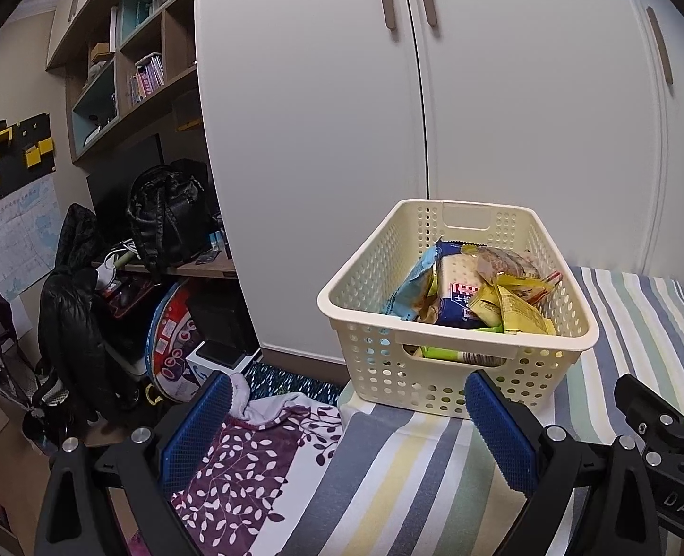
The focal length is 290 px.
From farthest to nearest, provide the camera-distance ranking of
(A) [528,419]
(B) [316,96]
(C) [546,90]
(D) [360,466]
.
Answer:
1. (B) [316,96]
2. (C) [546,90]
3. (D) [360,466]
4. (A) [528,419]

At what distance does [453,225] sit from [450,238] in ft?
0.066

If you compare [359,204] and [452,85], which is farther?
[359,204]

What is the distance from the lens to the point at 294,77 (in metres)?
0.415

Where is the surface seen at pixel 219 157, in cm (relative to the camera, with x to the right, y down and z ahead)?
(-26.1, -26.0, 54.7)

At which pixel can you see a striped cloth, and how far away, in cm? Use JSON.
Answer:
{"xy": [410, 493], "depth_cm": 12.2}

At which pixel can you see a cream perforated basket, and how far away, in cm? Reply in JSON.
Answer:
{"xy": [457, 360], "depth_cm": 18.0}

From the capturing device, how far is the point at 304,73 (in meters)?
0.407

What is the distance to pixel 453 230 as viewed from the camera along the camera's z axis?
0.394m

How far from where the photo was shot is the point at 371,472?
140 millimetres

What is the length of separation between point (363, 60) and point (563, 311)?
1.434 ft

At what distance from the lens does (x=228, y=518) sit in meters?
0.421

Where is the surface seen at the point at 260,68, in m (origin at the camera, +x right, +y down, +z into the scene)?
(-0.150, -0.388, 0.421)

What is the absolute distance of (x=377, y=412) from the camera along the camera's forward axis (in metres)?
0.225

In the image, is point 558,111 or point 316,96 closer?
point 558,111

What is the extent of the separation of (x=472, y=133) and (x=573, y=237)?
9.42 inches

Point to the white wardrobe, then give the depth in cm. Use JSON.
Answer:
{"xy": [443, 124], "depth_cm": 37.9}

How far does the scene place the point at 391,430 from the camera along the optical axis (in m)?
0.176

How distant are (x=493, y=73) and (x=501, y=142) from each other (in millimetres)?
110

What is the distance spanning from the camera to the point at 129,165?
0.893 metres
